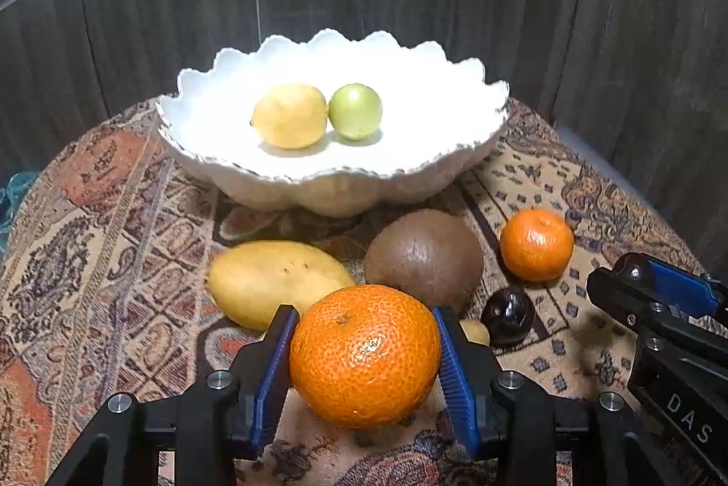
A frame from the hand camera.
**Do you know how wide the small pale round fruit at column 354, row 104 is (centimeters)? Digits only.**
4.4

**Which has more distance from the camera: the lemon at column 290, row 117 or the white scalloped bowl at column 443, row 120?**
white scalloped bowl

**How far is the small pale round fruit at column 354, row 104 from where the picture was taken (centimeters)? Digits only.**
27.2

**What's the camera depth reading for the yellow mango at column 255, row 278 (centimeters)? Digits only.**
15.6

